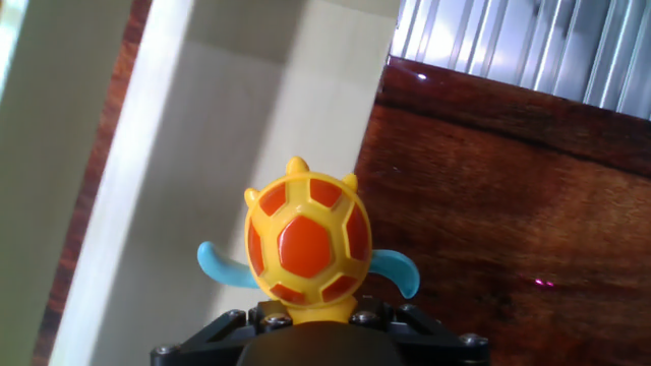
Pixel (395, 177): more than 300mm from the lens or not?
Yes.
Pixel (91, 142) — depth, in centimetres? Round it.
Its depth is about 28cm.
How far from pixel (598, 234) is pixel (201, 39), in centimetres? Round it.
They're about 49cm apart.
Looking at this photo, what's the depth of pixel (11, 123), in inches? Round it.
Roughly 8in.
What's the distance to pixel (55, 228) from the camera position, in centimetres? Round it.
Approximately 27cm.
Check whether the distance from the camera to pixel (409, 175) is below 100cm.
Yes.
